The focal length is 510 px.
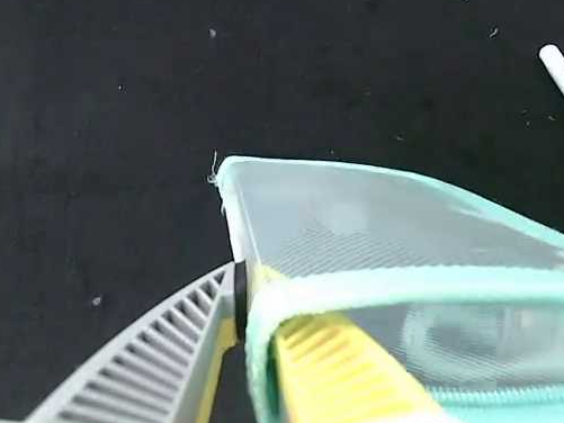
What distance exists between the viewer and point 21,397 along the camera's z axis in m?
0.26

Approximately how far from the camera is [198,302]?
4.74 inches

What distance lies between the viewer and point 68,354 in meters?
0.27

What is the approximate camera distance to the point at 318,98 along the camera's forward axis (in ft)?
1.10

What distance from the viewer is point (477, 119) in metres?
0.34

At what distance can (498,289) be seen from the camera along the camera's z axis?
124mm

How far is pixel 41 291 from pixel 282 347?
0.22 metres

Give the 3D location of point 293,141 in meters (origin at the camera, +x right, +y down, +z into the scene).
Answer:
(0.007, -0.045, 0.325)

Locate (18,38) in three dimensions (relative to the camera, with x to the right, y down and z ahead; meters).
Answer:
(-0.170, -0.112, 0.325)

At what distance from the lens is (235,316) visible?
125 mm

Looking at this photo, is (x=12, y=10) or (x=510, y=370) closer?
(x=510, y=370)

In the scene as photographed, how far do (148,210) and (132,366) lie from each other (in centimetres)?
21.4

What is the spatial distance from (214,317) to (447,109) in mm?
278

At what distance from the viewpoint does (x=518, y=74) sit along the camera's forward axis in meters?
0.36

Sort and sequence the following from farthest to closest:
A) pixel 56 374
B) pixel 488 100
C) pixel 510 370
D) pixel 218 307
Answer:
pixel 488 100, pixel 56 374, pixel 510 370, pixel 218 307

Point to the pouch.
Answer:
[393,236]

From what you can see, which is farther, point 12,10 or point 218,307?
point 12,10

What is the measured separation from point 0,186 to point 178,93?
0.12 meters
